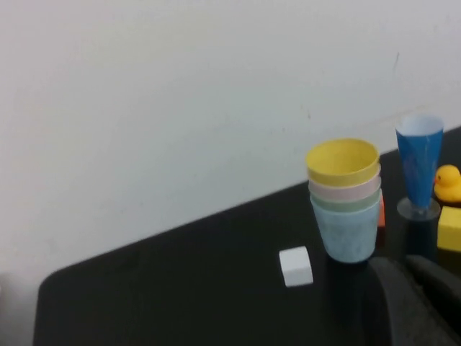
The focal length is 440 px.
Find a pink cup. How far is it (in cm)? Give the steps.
Pixel: (356, 192)
Edges: (315, 194), (380, 180)
Span in pixels = √((380 - 315)² + (194 - 180)²) = 66 px
Physical span ≈ 7.2 cm
Depth = focal length · physical span / span in pixels = 440 · 7.2 / 66 = 48.0 cm
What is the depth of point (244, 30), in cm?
57.6
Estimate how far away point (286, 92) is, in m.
0.639
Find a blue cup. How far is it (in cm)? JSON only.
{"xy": [420, 132], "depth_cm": 53.3}
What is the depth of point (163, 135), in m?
0.609
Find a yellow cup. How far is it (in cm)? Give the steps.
Pixel: (344, 161)
Edges: (306, 162), (378, 162)
Span in pixels = 378 - 306 = 72 px
Physical span ≈ 7.7 cm
Depth = focal length · physical span / span in pixels = 440 · 7.7 / 72 = 47.1 cm
